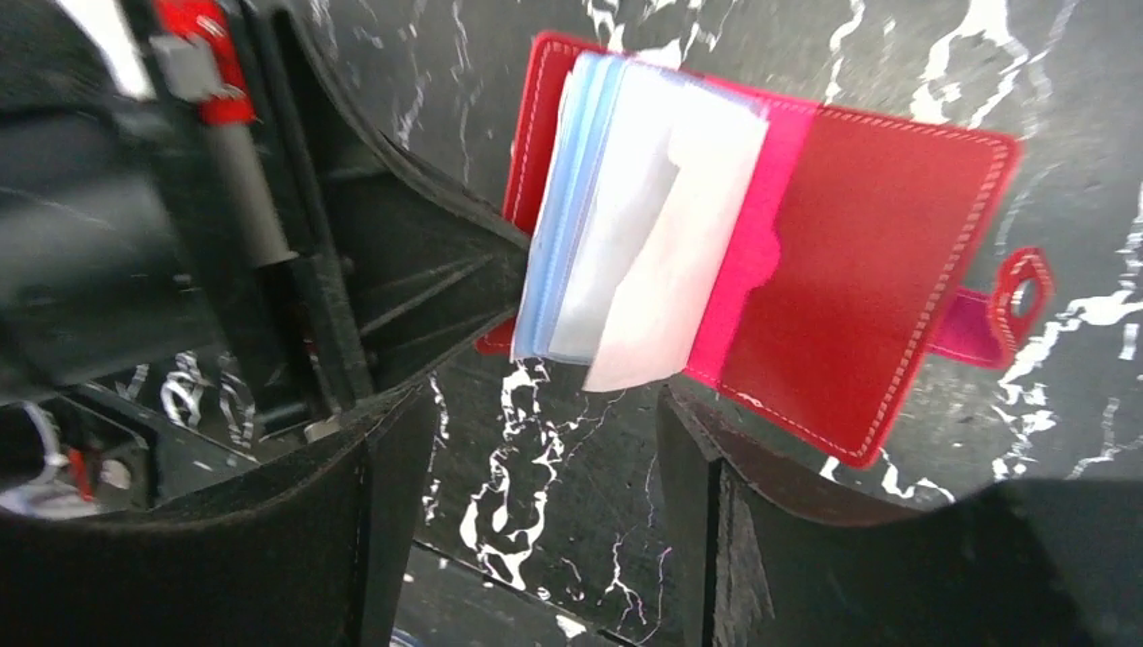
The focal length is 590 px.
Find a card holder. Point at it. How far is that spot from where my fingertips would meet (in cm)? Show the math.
Where the fingertips would meet: at (541, 399), depth: about 14.9 cm
Card holder: at (875, 192), depth: about 17.0 cm
Forward = object depth - fingertip depth = 17.0 - 14.9 = 2.1 cm
Right of the fingertips: about 9.7 cm
Down from the fingertips: about -5.8 cm
Distance = sqrt(forward^2 + right^2 + down^2) = sqrt(2.1^2 + 9.7^2 + (-5.8)^2) = 11.5 cm
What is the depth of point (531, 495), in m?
0.27
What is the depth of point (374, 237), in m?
0.15
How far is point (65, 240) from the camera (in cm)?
10.4
